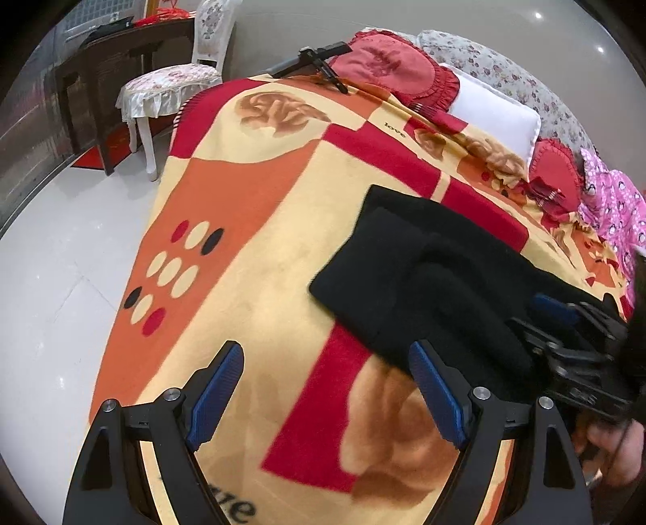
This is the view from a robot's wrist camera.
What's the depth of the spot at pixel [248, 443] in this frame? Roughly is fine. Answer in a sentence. The camera is 4 inches from the spot at pixel [248, 443].
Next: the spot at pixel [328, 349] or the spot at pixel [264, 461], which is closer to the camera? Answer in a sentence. That's the spot at pixel [264, 461].
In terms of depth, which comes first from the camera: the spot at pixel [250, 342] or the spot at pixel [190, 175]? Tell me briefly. The spot at pixel [250, 342], it seems.
